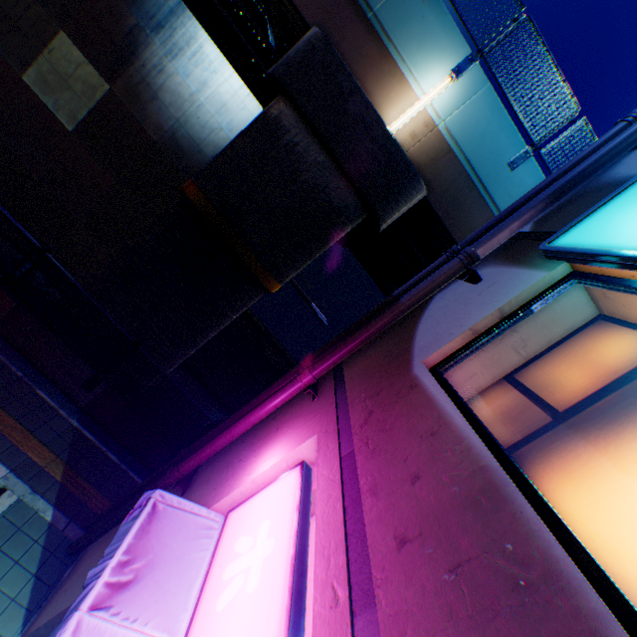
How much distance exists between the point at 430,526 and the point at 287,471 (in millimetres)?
1993

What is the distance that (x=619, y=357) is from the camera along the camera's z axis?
257 cm

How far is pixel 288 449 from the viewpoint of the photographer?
12.1 ft

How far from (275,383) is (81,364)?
16.7 feet

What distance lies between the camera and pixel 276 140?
7.16m

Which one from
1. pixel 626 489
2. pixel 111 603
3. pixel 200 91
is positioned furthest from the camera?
pixel 200 91

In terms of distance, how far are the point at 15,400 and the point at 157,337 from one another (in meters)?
2.99

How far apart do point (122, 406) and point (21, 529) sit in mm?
2554

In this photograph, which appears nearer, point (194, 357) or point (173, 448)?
point (173, 448)

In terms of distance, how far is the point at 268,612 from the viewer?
2.16 m

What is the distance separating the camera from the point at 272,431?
4.41m

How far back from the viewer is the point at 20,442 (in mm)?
5941

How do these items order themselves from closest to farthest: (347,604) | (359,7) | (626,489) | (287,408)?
(347,604) < (626,489) < (287,408) < (359,7)

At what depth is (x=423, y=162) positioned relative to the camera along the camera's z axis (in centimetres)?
792

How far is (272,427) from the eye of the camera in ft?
14.8

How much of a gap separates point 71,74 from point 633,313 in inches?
881

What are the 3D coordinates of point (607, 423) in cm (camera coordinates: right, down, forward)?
(203, 74, 223)

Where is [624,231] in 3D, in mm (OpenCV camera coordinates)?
(2506, -713, 2607)

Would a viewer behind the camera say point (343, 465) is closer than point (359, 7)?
Yes

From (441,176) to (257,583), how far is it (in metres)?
8.64

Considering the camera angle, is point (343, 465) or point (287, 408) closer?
point (343, 465)

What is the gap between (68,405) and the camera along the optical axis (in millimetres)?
7082

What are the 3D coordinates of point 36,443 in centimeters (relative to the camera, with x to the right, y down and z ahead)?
(-543, 241, 613)
